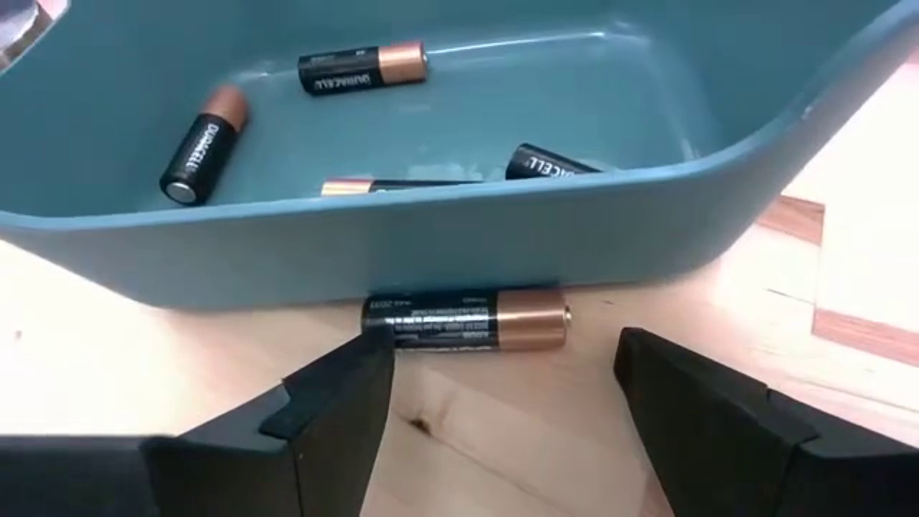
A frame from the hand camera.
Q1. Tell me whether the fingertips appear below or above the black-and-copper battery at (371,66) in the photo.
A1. below

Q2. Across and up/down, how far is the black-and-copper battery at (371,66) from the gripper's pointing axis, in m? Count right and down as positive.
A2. -0.044, -0.065

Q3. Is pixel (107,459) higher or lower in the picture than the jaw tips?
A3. lower

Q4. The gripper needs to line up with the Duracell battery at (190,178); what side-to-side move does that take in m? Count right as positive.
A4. -0.097

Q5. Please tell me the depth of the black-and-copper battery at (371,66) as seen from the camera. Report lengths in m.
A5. 0.170

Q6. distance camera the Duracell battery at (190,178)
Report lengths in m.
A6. 0.147

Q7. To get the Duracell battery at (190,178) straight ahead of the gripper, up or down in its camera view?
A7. up

